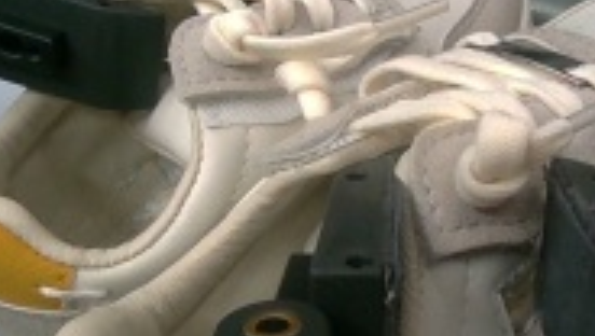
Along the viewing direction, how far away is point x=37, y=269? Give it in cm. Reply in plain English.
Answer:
The camera sees point x=37, y=269 at a depth of 13.6 cm.
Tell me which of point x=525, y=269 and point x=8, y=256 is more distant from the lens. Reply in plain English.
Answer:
Comparing point x=525, y=269 with point x=8, y=256, the object at greater depth is point x=8, y=256.
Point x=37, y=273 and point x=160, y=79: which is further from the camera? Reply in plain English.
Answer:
Between point x=37, y=273 and point x=160, y=79, the more distant from the lens is point x=160, y=79.
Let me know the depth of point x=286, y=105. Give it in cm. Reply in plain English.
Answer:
From the viewpoint of this photo, point x=286, y=105 is 13.6 cm away.
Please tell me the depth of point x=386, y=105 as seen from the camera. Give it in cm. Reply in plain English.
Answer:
From where the picture was taken, point x=386, y=105 is about 11.9 cm away.
